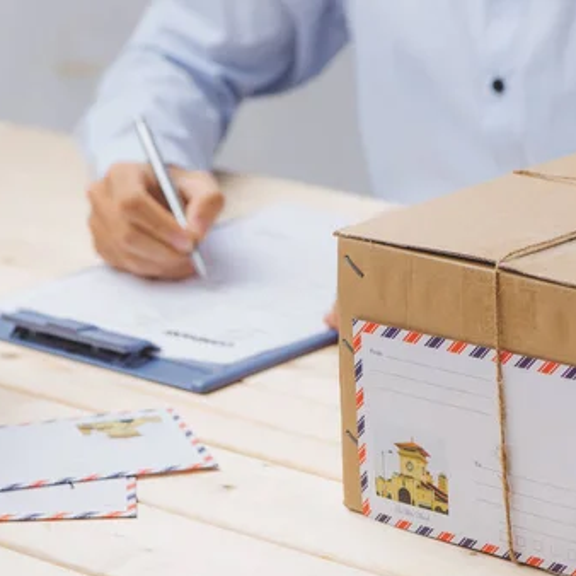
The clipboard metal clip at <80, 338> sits 1.74 m from the camera.
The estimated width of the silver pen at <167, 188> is 0.01 m.
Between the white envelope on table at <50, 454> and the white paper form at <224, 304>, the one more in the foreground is the white envelope on table.
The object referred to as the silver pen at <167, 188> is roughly 0.13 m long.
